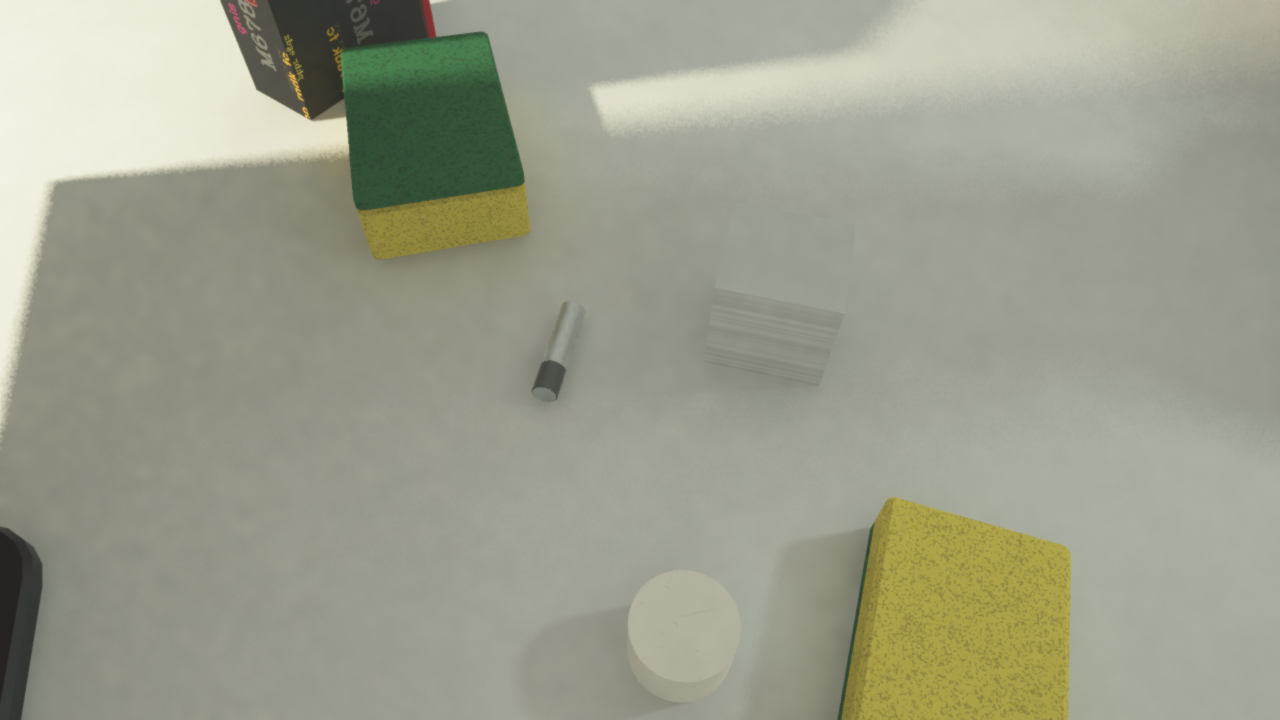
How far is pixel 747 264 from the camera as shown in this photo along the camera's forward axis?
0.31 metres

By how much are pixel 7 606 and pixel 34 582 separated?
0.40 inches

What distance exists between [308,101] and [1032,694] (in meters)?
0.40

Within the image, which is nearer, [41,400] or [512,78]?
[41,400]

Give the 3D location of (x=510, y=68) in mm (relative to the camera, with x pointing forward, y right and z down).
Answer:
(455, -70, -157)

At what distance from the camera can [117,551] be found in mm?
290

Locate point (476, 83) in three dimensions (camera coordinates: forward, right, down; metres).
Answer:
(0.388, -0.075, -0.127)

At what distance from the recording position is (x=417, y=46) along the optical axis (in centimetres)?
40.4

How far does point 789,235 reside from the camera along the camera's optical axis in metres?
0.32

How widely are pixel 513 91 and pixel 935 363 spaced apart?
0.26 meters

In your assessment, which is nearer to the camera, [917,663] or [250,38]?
[917,663]

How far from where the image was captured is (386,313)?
1.163 feet

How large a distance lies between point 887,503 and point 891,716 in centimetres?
6.9

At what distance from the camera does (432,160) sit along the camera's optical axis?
14.05 inches

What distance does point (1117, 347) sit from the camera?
1.158 ft

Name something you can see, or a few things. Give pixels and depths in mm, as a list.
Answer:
- battery [558,352]: 332 mm

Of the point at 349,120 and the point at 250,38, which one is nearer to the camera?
the point at 349,120

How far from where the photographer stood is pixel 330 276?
36.6cm
